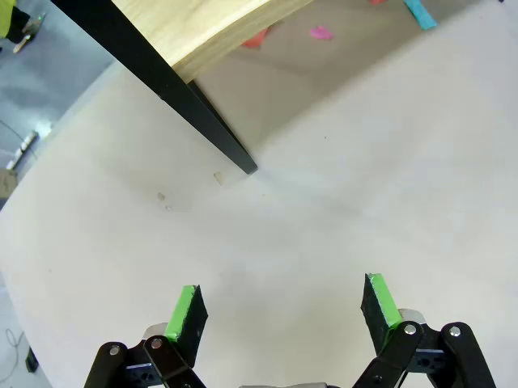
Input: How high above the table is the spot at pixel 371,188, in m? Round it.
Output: Its height is 0.00 m.
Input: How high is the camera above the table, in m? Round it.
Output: The camera is at 0.24 m.
